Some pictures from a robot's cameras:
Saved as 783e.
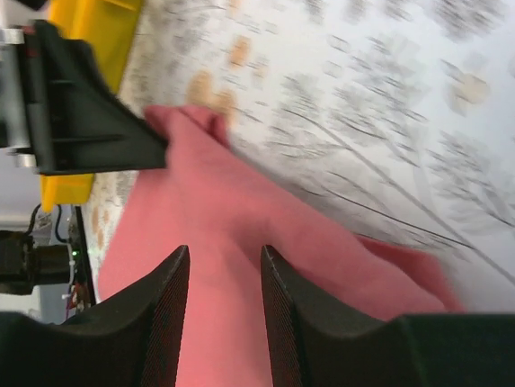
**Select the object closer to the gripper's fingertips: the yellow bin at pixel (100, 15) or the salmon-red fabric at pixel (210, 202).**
the salmon-red fabric

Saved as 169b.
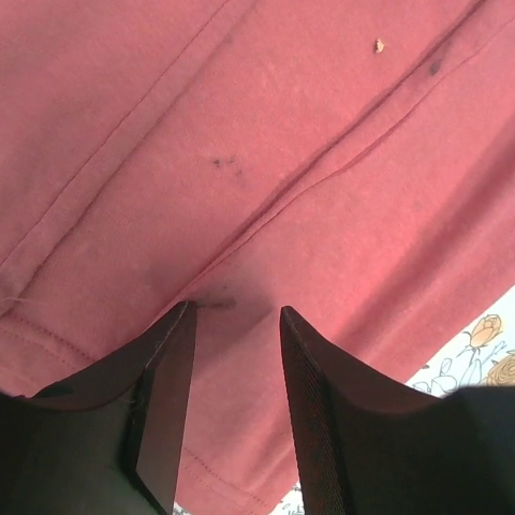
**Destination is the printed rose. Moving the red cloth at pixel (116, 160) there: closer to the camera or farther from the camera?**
farther

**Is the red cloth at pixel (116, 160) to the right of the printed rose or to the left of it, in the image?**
left

